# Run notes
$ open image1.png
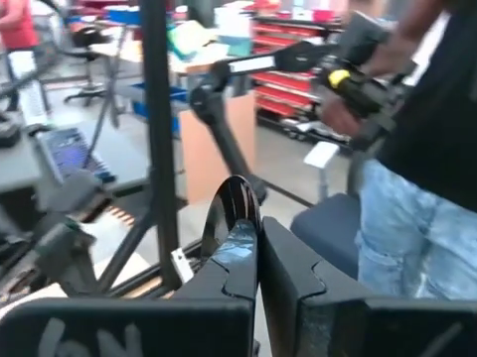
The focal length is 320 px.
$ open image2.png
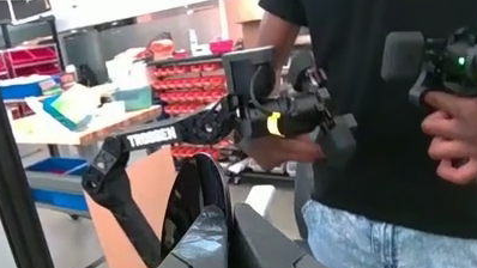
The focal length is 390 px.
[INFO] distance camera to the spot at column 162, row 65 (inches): 138.9
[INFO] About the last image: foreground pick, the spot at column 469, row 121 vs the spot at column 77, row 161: spot at column 469, row 121
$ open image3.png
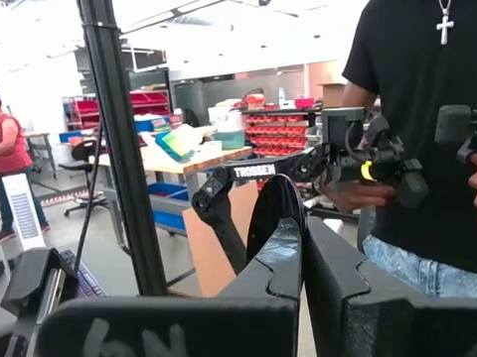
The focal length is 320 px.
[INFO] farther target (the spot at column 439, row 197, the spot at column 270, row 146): spot at column 270, row 146
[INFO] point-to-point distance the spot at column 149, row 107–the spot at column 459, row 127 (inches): 199.3
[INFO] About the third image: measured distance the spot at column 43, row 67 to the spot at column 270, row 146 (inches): 150.1
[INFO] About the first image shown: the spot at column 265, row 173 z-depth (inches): 116.6
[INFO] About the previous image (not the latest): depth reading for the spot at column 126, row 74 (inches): 135.4
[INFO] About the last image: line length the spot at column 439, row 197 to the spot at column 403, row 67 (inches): 10.3
